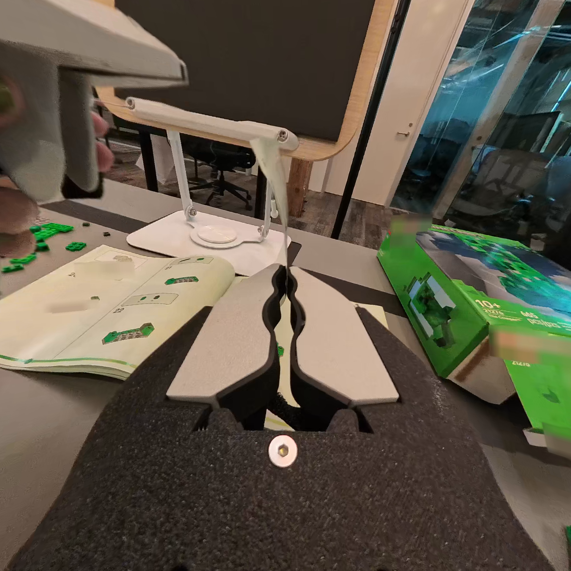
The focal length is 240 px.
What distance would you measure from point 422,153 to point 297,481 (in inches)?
158.53

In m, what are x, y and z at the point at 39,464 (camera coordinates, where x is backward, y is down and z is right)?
(-0.138, 0.104, -0.142)

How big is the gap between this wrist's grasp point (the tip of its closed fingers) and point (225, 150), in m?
1.75

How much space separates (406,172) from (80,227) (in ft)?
12.67

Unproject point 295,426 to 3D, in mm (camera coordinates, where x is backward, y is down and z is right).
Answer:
(-176, 104, 7)

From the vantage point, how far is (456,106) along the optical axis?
285.3 cm

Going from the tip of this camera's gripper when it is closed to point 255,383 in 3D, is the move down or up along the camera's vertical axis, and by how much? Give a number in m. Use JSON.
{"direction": "down", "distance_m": 0.037}

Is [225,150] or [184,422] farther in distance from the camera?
[225,150]

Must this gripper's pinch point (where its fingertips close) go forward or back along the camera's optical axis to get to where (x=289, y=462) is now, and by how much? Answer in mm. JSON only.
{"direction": "back", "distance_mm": 93}

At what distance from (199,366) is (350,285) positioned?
0.999 feet

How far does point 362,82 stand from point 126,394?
12.93 inches

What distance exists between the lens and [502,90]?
2.62 meters

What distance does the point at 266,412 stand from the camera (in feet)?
0.59

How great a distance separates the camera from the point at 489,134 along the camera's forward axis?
9.132 feet

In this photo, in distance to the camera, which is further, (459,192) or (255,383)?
(459,192)

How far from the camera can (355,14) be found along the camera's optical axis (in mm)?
235

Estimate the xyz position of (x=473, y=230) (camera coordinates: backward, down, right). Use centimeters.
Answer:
(-236.5, -54.2, 185.4)

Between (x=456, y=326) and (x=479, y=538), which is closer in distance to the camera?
(x=479, y=538)

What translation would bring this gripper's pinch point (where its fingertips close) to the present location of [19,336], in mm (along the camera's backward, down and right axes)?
(-57, 52, -223)

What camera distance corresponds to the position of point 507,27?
2456mm

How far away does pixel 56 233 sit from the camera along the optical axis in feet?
1.10

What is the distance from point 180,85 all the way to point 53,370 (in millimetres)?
315

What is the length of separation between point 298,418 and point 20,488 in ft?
0.53

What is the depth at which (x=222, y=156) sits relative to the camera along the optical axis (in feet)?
6.93

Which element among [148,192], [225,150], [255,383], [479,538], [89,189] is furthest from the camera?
[225,150]

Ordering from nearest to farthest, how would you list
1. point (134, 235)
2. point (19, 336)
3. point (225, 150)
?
point (19, 336)
point (134, 235)
point (225, 150)

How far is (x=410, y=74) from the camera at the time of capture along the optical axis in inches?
106.78
